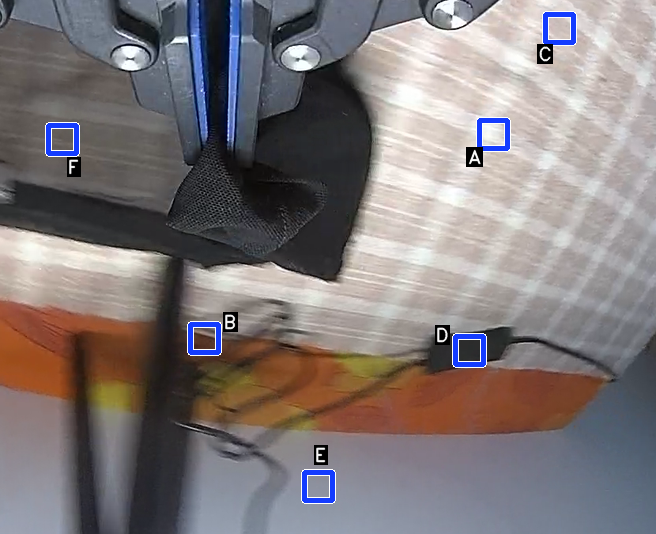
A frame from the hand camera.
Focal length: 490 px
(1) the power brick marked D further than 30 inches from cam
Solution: No
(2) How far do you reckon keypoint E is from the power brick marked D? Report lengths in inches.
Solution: 5.5 inches
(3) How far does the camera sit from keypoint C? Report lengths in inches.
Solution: 8.4 inches
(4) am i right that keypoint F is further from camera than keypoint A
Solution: No
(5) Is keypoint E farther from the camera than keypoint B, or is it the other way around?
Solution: Keypoint E
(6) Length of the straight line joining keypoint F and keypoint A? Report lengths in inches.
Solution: 8.1 inches
